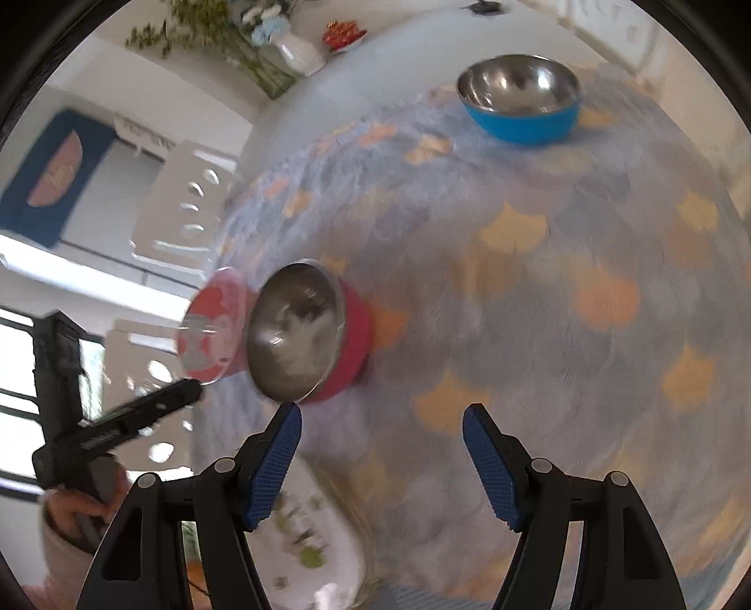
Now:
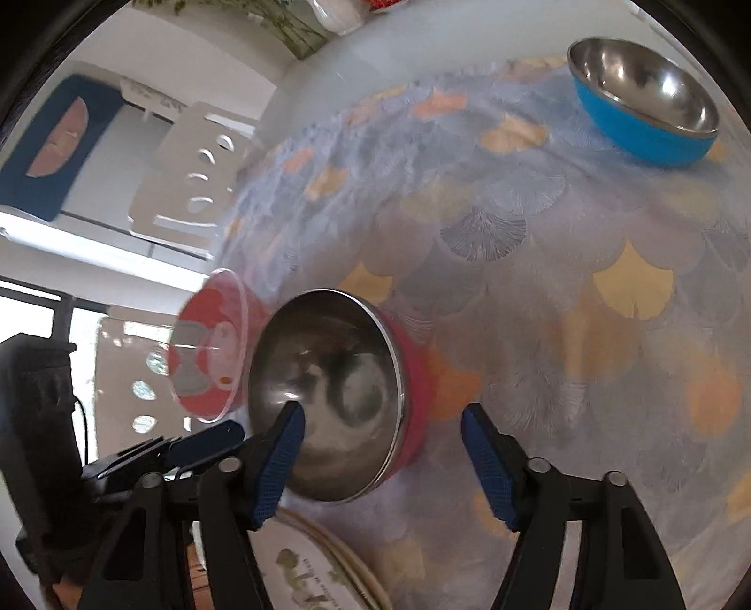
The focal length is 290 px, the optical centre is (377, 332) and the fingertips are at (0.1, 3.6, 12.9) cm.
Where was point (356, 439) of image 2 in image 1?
[322, 363]
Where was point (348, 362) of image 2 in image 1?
[314, 311]
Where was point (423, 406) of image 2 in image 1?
[367, 336]
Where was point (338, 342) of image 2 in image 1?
[307, 299]
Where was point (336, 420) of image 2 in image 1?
[308, 353]
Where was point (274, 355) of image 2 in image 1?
[263, 314]
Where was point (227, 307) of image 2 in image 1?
[226, 301]
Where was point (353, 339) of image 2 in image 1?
[317, 296]
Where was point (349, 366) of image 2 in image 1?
[315, 315]
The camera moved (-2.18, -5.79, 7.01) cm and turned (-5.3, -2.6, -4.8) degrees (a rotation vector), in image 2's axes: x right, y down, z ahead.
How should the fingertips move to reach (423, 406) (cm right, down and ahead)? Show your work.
In image 1: (367, 336)
Lens distortion: small
With the camera's turn undone = (367, 336) rotated by (5.3, 2.6, 4.8) degrees = (381, 309)
Parallax in y = 309 − 406 = -97 px
Pixels from centre = 309 − 332 = -23 px
Depth = (focal length × move down − pixels from centre × move ahead) ÷ parallax = (290 × (-5.79) − (-23) × 7.01) ÷ (-97) = (-1679.1 − (-161.23)) ÷ (-97) = -1517.87 ÷ (-97) = 15.6 cm
Right of the camera = (x − centre x) × depth ÷ focal length = (423 − 377) × 15.6 ÷ 290 = 2.5 cm
Down from the camera = (y − centre y) × depth ÷ focal length = (406 − 332) × 15.6 ÷ 290 = 4.0 cm
Offset = (right, down, depth) − fingertips = (2.5, 4.0, 15.6) − (0.1, 3.6, 12.9) = (2.4, 0.4, 2.7) cm
Between the fingers? no
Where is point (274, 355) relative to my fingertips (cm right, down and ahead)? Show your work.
In image 1: (263, 314)
Lens distortion: small
With the camera's turn undone = (263, 314) rotated by (5.3, 2.6, 4.8) degrees = (280, 278)
Parallax in y = 278 − 355 = -77 px
Pixels from centre = 278 − 332 = -54 px
Depth = (focal length × move down − pixels from centre × move ahead) ÷ parallax = (290 × (-5.79) − (-54) × 7.01) ÷ (-77) = (-1679.1 − (-378.54)) ÷ (-77) = -1300.56 ÷ (-77) = 16.9 cm
Right of the camera ≈ -6.3 cm
Down from the camera ≈ 1.4 cm
Offset = (right, down, depth) − fingertips = (-6.3, 1.4, 16.9) − (0.1, 3.6, 12.9) = (-6.4, -2.2, 4.0) cm
Between the fingers? no
